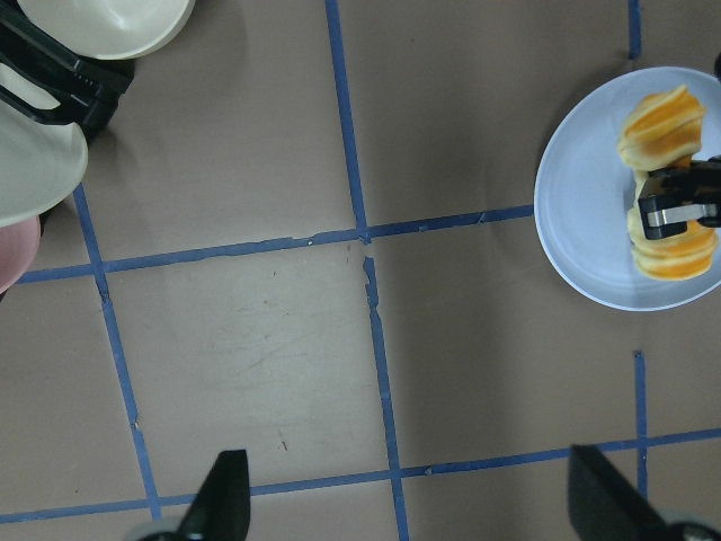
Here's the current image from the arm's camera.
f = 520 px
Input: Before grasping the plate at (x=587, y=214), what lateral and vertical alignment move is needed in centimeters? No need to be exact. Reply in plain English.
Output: For the TCP to aim directly at the plate at (x=587, y=214), the required in-plane correction is 18 cm right and 7 cm up.
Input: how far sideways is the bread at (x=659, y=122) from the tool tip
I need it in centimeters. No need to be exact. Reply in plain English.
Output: Centering the tool tip on the bread at (x=659, y=122) calls for a sideways translation of 20 cm right.
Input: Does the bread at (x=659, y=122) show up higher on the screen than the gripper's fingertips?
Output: Yes.
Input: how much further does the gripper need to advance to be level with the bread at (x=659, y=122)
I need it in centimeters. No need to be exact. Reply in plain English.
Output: The approach-axis offset between the TCP and the bread at (x=659, y=122) is 23 cm.
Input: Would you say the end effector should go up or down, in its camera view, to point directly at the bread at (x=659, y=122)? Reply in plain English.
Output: In the wrist camera image, pointing straight at the bread at (x=659, y=122) requires the gripper to move up.
